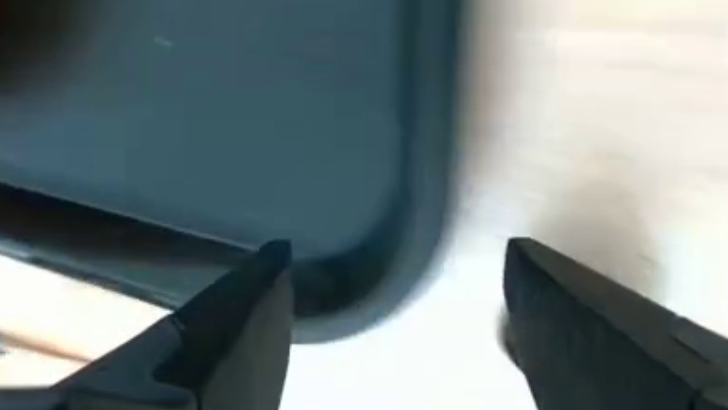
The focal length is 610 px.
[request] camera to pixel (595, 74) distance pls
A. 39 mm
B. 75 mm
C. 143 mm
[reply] C
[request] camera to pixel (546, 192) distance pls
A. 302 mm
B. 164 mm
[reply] B
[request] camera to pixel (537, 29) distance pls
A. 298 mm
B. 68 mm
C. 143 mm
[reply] C
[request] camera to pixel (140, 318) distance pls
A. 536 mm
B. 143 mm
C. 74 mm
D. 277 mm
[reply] D
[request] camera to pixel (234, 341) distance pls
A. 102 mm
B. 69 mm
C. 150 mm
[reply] B
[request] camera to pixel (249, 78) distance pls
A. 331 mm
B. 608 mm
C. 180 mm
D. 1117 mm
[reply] C
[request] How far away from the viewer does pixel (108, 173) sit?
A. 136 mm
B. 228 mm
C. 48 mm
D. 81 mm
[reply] B
